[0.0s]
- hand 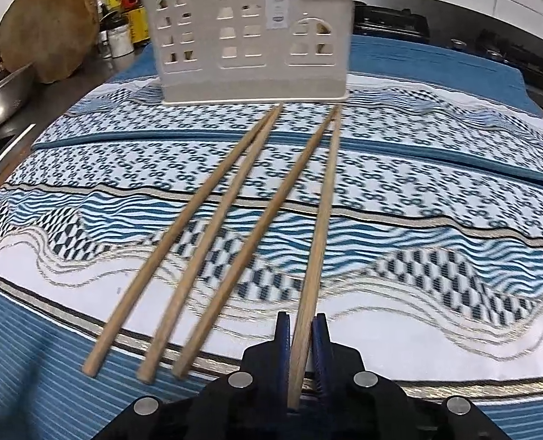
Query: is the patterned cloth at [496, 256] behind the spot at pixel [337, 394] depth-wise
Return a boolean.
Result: true
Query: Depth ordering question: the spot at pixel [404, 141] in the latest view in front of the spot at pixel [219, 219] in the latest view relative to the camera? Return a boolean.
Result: false
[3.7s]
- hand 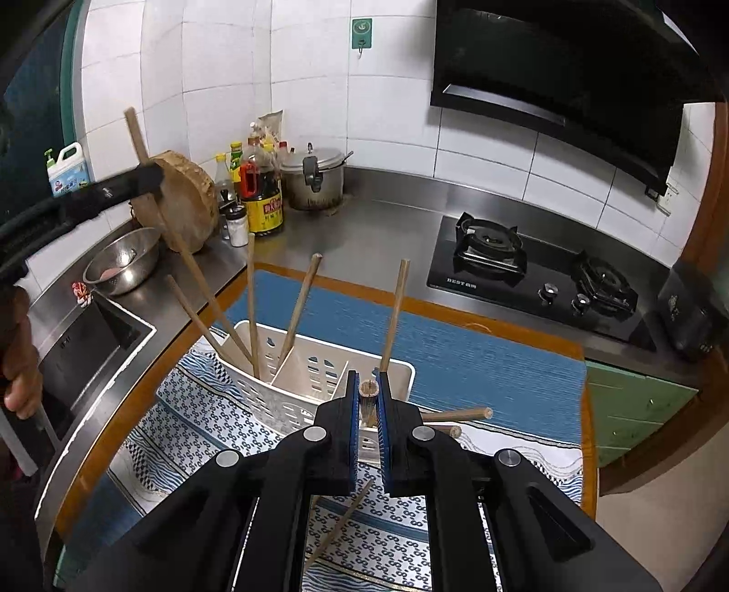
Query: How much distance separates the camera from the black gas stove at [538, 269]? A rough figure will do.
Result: 71 centimeters
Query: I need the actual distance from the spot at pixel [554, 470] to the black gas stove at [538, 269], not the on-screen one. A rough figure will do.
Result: 60 centimeters
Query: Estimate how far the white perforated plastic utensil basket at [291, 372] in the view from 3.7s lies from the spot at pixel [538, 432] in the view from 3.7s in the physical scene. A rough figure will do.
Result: 36 centimeters
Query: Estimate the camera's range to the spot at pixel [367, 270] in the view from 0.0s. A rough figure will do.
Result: 15 centimeters
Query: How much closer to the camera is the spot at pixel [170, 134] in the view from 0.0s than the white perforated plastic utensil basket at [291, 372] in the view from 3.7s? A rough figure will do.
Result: 5 centimeters
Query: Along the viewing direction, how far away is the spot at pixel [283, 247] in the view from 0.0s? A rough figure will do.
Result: 16 centimeters
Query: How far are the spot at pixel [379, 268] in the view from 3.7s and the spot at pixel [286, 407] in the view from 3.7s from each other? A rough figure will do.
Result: 46 centimeters
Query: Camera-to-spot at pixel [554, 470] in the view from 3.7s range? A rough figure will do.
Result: 28 centimeters
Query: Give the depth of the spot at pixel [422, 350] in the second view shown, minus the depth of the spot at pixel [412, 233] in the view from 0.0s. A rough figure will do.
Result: 28 centimeters
